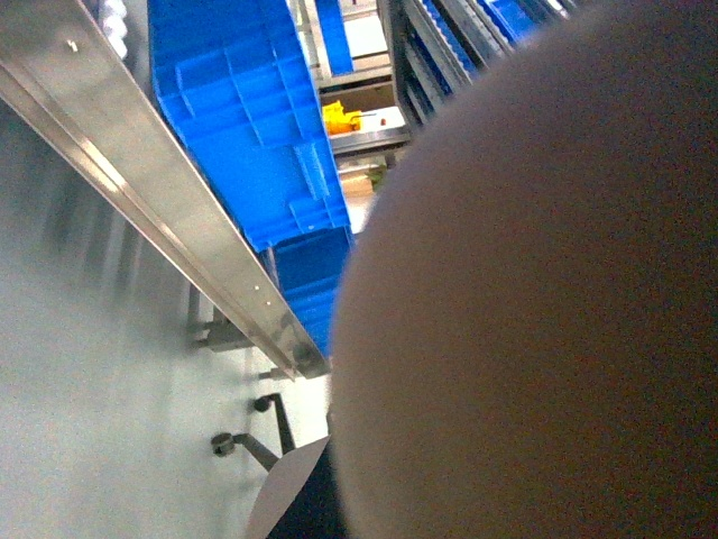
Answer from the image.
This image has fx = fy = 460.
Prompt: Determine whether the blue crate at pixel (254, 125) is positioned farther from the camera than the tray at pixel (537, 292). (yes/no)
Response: Yes

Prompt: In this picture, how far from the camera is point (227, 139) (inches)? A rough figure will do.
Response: About 21 inches

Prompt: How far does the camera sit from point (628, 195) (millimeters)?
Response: About 50 millimeters

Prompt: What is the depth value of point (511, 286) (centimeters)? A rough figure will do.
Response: About 5 centimeters

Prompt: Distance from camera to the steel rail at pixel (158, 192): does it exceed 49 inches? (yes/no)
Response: No

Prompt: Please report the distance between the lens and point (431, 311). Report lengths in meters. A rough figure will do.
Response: About 0.06 meters

